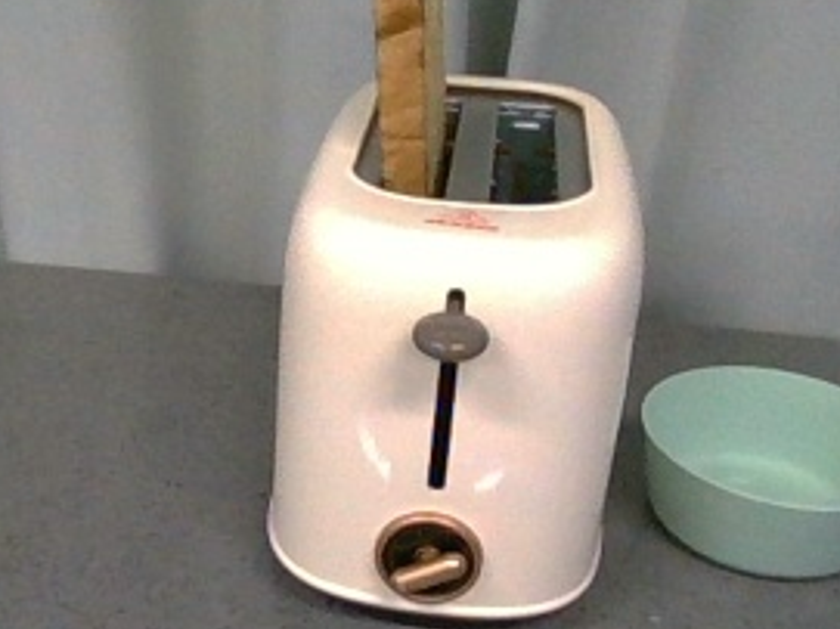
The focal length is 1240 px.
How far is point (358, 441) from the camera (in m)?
0.438
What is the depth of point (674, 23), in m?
0.659
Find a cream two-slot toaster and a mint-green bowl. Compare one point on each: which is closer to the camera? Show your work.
Cream two-slot toaster: at (457, 320), depth: about 39.1 cm
Mint-green bowl: at (782, 475), depth: about 58.2 cm
Compare the depths: 39.1 < 58.2
Closer to the camera: cream two-slot toaster
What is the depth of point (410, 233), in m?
0.409
